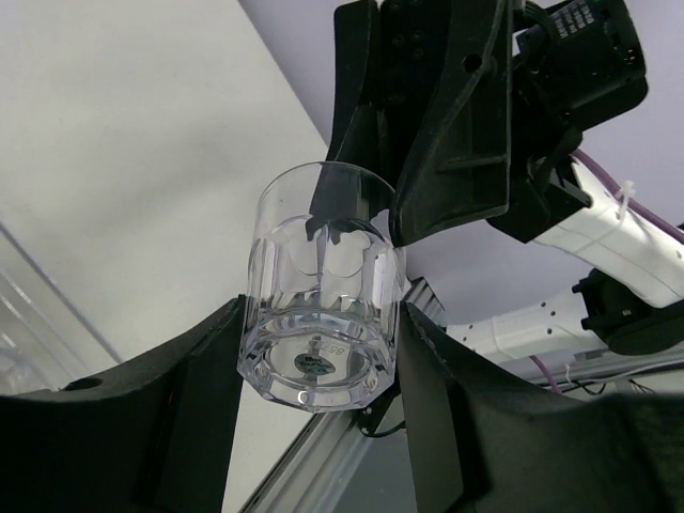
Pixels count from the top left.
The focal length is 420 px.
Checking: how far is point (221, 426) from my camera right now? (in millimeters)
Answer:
112
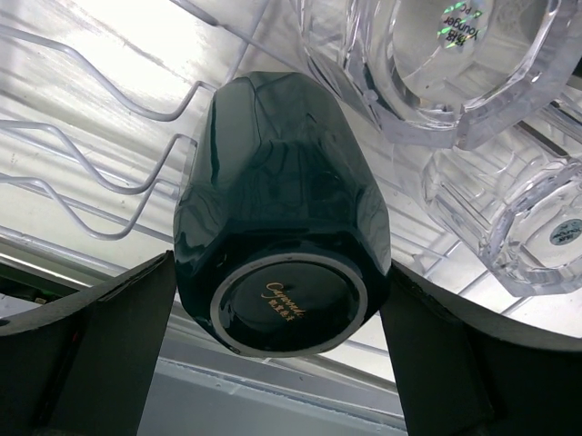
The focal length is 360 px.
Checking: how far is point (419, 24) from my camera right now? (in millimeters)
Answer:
187
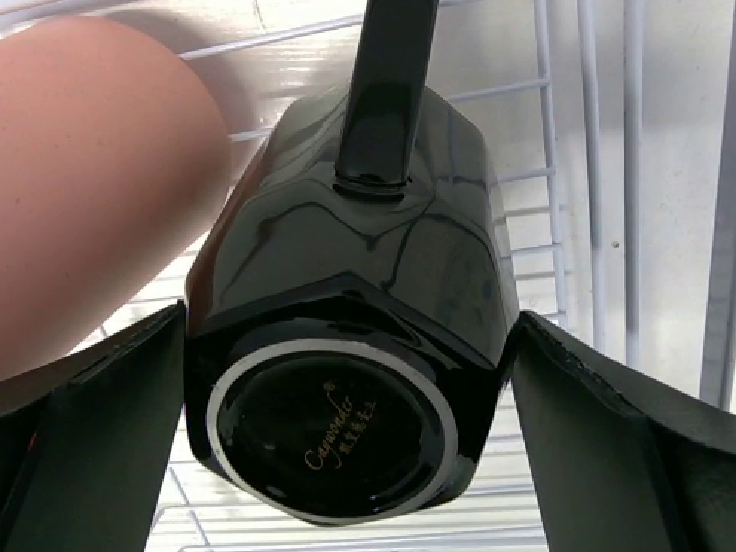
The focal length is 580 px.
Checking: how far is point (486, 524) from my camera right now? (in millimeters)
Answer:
324
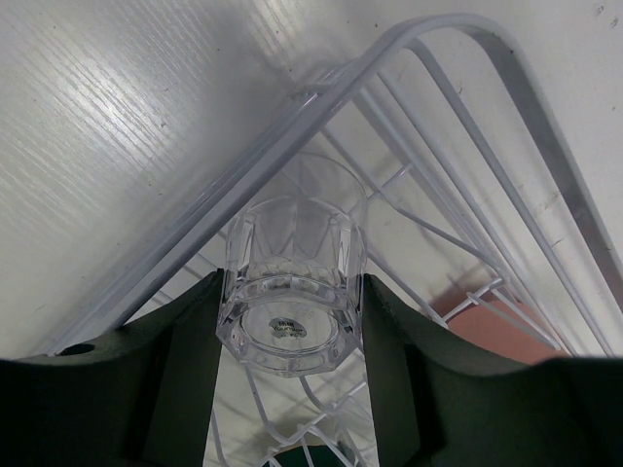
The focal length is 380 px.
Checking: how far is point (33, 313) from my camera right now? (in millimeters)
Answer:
214
